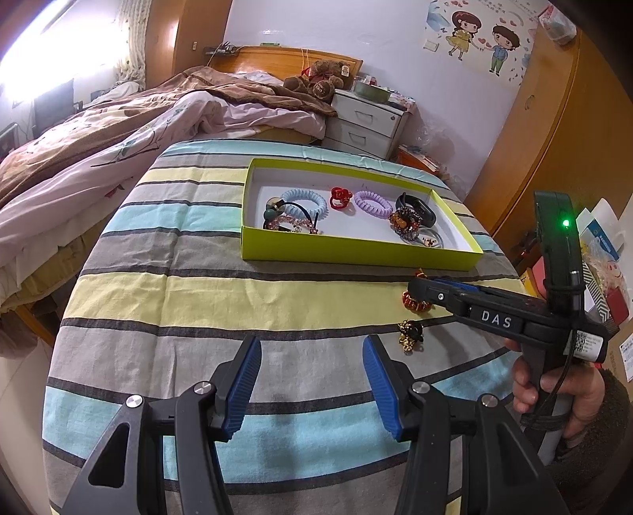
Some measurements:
Q1. Report the depth value at the spot at pixel (344, 233). Measure in mm.
A1. 256 mm

Q2. Report the depth value at the spot at pixel (457, 275). Measure in mm.
A2. 263 mm

Q3. Report the depth value at the spot at pixel (474, 302). Measure in mm.
A3. 128 mm

Q4. Report the depth value at the spot at pixel (444, 304). Measure in mm.
A4. 172 mm

Q5. Report the depth value at the spot at pixel (437, 328). Measure in mm.
A5. 202 mm

Q6. Report the depth value at the spot at pixel (298, 363). Measure in mm.
A6. 156 mm

Q7. What's the length of the vector from the spot at pixel (474, 302) to the spot at pixel (145, 272) (mm)?
A7. 241 mm

